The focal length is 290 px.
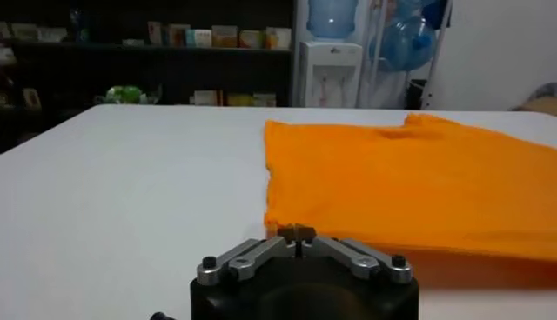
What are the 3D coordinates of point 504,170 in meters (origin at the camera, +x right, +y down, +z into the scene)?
(0.357, 0.008, 0.450)

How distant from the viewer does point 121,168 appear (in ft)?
1.458

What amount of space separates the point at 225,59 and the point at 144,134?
1370 millimetres

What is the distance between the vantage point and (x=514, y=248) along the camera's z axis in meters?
0.285

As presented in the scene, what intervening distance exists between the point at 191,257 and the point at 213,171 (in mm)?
179

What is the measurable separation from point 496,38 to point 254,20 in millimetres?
1578

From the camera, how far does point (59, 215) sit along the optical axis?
1.115 feet

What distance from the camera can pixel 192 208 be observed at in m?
0.358

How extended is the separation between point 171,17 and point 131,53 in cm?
32.7

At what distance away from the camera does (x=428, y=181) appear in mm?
417

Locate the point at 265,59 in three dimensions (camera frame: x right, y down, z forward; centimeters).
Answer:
(-8.0, -66.2, 180.8)

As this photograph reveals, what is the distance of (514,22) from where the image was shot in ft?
5.978

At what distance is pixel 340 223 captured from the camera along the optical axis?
12.79 inches

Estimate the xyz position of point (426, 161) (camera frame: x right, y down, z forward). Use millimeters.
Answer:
(246, -6, 478)

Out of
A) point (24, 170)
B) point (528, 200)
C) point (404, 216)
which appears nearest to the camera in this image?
point (404, 216)

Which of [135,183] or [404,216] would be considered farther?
[135,183]

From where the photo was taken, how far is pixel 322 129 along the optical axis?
58.8 cm

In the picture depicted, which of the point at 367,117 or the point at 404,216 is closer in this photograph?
the point at 404,216

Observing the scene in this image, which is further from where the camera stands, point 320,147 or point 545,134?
point 545,134

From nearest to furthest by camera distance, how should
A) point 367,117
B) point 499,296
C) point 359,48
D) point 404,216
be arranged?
point 499,296 < point 404,216 < point 367,117 < point 359,48

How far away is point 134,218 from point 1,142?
92.22 inches

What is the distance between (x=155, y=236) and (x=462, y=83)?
227.9cm

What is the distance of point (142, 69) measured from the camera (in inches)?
70.71
